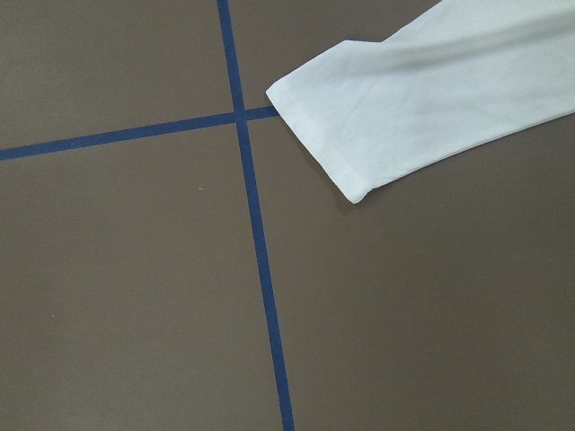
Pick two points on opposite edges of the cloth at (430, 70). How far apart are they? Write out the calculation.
Physical size ~ 12.5 cm
Edges: (410, 22), (464, 150)
Apparent size = sqrt((464 - 410)**2 + (150 - 22)**2) = 139 px
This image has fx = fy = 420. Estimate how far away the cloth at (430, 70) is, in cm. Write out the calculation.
Depth = focal length * physical size / apparent size = 420 * 12.5 / 139 = 37.8 cm
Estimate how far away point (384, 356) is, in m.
0.376
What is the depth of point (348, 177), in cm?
37.3
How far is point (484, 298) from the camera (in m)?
0.375
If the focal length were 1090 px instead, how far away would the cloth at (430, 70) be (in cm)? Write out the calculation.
Depth = focal length * physical size / apparent size = 1090 * 12.5 / 139 = 98.0 cm
